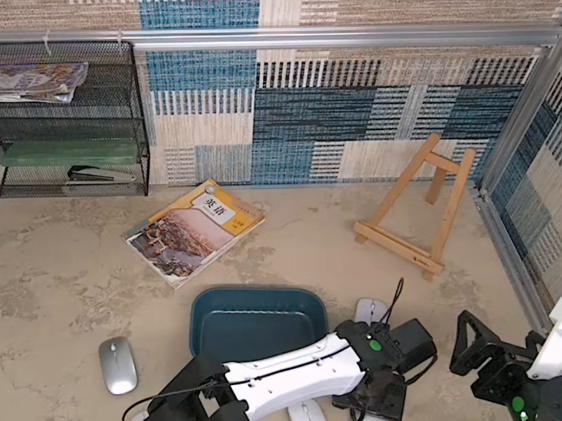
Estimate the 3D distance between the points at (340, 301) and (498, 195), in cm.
50.9
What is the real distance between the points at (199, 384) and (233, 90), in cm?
68.1
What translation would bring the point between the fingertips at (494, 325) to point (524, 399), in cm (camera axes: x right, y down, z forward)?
-2.5, 5.9, -10.6
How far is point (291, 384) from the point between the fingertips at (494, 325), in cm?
26.8
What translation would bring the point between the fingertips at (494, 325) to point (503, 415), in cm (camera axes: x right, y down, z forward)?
14.7, 19.5, 24.9
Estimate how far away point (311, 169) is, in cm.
123.6
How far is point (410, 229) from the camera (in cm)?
115.4
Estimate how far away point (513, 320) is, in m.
1.01
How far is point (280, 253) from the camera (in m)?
1.11
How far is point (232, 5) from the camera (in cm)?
92.4
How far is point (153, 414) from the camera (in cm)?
60.8
